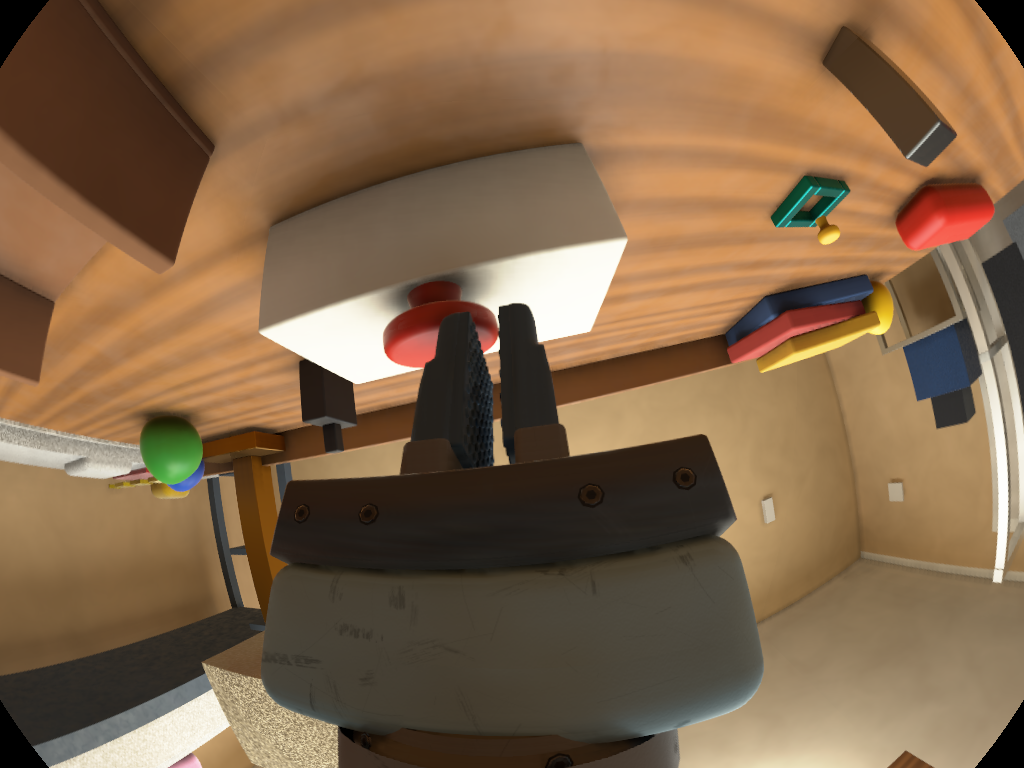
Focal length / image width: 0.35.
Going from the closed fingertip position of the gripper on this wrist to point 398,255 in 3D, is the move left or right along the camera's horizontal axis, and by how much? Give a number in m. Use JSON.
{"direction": "left", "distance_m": 0.041}

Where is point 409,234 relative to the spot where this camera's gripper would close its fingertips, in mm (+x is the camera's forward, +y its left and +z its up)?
(11, 38, 51)

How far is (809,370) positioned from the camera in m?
2.31

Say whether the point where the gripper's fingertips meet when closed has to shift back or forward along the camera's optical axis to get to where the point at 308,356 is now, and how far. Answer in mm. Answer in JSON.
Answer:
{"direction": "forward", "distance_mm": 46}

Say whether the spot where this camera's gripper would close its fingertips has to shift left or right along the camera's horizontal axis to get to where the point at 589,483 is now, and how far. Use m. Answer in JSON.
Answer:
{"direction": "right", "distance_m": 0.020}

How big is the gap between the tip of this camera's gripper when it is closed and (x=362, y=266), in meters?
0.07

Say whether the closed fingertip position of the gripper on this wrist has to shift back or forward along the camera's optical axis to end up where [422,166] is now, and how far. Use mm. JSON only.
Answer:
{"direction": "forward", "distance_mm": 19}

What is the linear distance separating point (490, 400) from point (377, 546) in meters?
0.08

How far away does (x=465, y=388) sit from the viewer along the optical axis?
0.10 metres

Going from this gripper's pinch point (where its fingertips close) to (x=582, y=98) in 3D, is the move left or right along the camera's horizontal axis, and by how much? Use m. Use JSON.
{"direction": "right", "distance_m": 0.037}

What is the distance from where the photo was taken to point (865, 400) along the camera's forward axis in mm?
1915

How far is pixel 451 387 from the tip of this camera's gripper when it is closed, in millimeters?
40

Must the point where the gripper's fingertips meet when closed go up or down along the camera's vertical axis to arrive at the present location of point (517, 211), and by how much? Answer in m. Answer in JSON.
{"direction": "up", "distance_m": 0.060}

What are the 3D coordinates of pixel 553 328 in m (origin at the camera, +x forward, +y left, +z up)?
(0.222, -0.026, 0.034)

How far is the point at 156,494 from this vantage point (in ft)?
3.37

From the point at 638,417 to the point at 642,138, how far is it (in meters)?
2.33

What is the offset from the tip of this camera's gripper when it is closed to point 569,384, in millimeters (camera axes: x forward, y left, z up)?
(467, -102, -13)

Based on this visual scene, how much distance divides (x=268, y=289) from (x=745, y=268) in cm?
42.9

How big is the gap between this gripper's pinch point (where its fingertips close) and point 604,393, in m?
0.49

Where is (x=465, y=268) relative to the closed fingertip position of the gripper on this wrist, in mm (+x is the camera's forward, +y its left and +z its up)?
(7, 12, 33)
